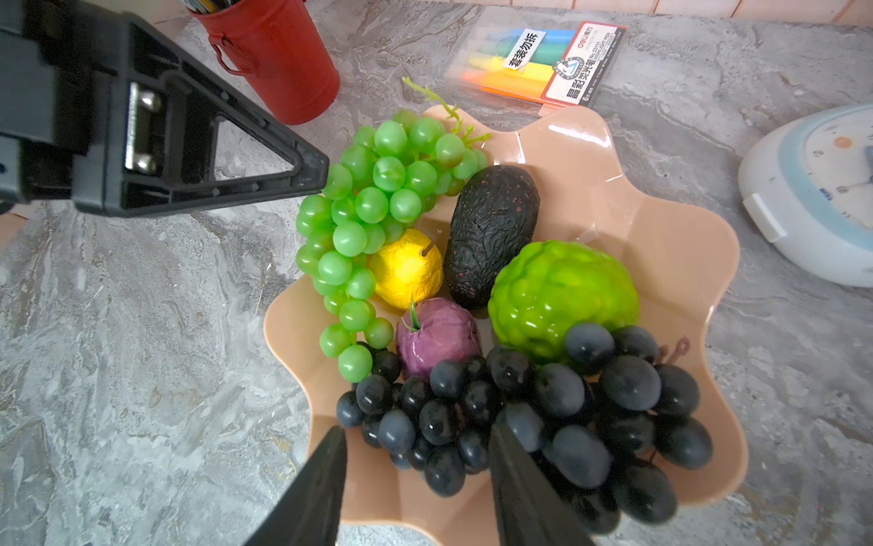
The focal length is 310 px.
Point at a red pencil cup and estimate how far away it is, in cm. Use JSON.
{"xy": [262, 32], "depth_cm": 27.1}
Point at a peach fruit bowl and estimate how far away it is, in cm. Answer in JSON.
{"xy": [671, 241], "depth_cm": 15.9}
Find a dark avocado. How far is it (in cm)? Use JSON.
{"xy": [498, 199], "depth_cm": 18.0}
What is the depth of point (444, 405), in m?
0.140
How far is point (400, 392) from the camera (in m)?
0.165
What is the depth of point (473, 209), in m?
0.185
